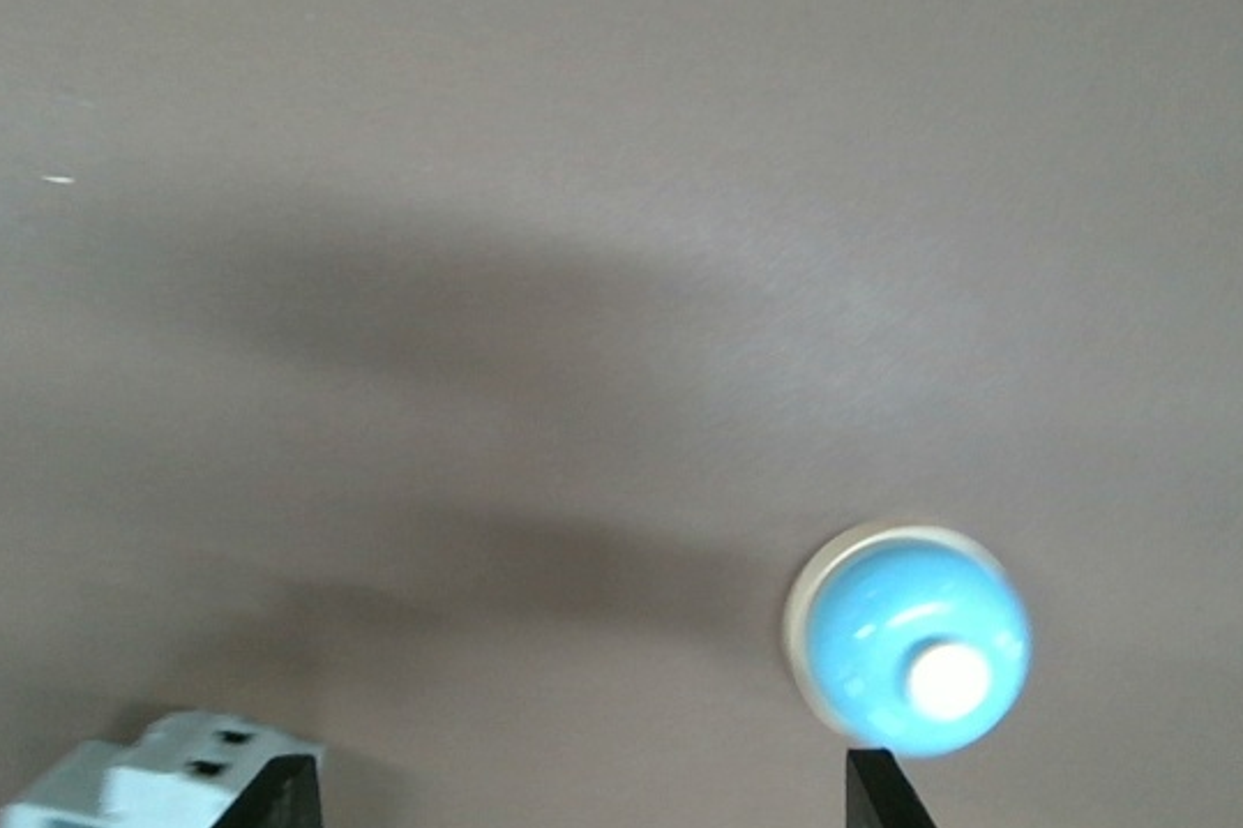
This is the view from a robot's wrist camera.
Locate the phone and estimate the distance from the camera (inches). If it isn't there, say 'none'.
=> none
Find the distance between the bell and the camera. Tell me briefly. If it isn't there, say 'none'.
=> Close to 8.8 inches.
